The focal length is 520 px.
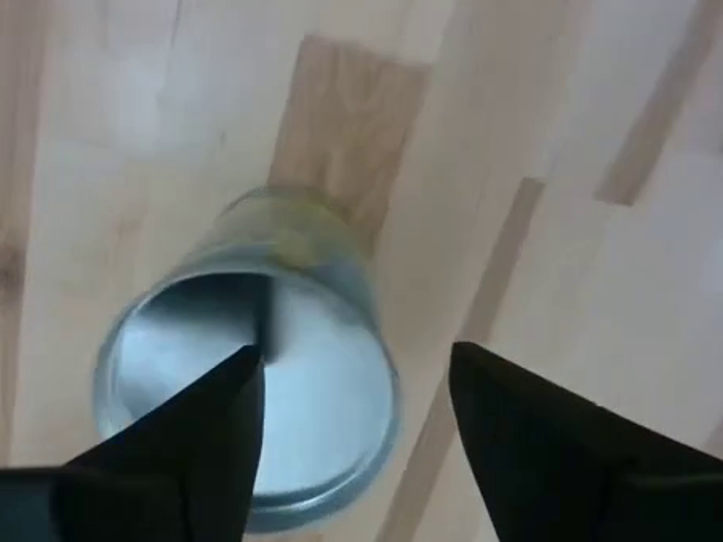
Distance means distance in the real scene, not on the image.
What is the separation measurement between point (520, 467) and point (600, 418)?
0.046 feet

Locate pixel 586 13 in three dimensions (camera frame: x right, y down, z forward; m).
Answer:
(0.076, -0.087, 0.184)

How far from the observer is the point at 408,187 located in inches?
7.83

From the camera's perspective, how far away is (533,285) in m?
0.214

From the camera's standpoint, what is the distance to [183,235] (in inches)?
7.83

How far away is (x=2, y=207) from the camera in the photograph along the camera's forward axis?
0.627 ft

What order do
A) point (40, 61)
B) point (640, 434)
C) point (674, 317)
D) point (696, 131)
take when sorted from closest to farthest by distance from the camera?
1. point (640, 434)
2. point (40, 61)
3. point (696, 131)
4. point (674, 317)

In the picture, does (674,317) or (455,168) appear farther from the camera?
(674,317)

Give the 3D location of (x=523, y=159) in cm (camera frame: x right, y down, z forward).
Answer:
(5.9, -4.1, 19.8)

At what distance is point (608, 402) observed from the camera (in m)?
0.233

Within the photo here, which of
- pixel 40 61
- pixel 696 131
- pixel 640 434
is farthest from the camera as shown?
pixel 696 131

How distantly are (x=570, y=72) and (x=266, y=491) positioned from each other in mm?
170

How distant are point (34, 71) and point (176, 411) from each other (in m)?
0.169

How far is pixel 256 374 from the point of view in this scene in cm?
9.1

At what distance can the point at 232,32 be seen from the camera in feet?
0.584

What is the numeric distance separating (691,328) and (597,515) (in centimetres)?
19.2

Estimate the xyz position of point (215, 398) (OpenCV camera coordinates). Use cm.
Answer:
(-2.2, 1.9, 7.6)

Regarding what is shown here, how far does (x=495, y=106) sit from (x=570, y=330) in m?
0.096

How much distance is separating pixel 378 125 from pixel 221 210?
6.7 centimetres

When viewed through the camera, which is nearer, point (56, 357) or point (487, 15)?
point (487, 15)

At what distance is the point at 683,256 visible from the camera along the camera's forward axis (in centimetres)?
21.4

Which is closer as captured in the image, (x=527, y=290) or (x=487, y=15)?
(x=487, y=15)

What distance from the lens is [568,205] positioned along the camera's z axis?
205 millimetres
